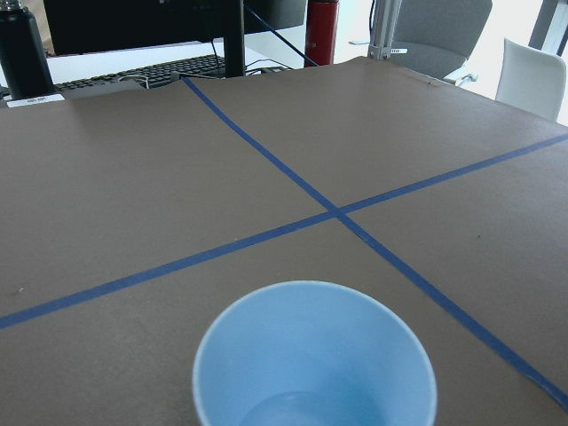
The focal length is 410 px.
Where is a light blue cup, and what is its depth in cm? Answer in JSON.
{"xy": [303, 352], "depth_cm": 17.5}
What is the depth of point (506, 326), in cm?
26.1
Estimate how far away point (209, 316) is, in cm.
25.8
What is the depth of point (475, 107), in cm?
60.7
